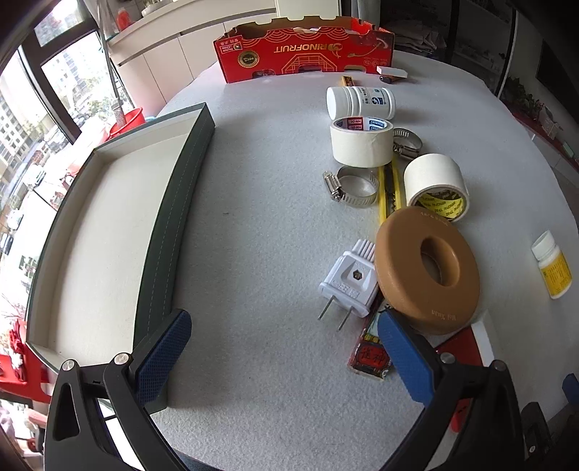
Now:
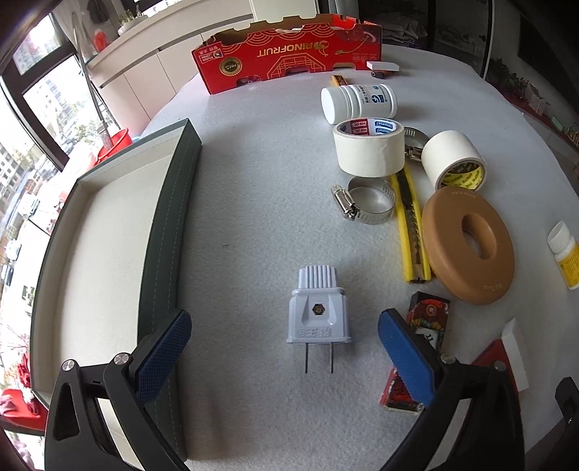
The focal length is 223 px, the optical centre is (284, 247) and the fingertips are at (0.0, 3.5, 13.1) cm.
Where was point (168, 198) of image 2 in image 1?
[182, 168]
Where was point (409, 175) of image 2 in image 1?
[395, 169]
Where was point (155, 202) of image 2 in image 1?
[168, 175]
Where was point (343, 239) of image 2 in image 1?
[329, 216]
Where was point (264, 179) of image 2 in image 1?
[266, 161]
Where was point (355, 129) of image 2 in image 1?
[351, 125]
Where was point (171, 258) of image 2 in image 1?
[178, 220]
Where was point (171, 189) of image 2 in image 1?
[184, 164]
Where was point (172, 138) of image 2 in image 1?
[188, 119]
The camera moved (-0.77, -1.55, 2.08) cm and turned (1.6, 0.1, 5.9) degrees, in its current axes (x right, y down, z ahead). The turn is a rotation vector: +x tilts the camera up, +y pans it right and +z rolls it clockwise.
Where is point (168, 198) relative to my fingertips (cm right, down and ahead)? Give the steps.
In image 1: (182, 168)
Lens distortion: too large to triangulate
Depth ≈ 13.8 cm
Right of the camera ≈ -8.0 cm
Down from the camera ≈ -3.4 cm
Offset = (right, down, depth) - fingertips = (-8.0, -3.4, 13.8) - (0.0, 3.5, 13.1) = (-8.0, -6.9, 0.7) cm
Between the fingers? no
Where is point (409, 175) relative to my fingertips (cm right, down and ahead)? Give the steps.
In image 1: (395, 169)
Lens distortion: too large to triangulate
Depth ≈ 14.2 cm
Right of the camera ≈ 9.4 cm
Down from the camera ≈ -5.4 cm
Offset = (right, down, depth) - fingertips = (9.4, -5.4, 14.2) - (0.0, 3.5, 13.1) = (9.4, -8.9, 1.1) cm
Between the fingers? no
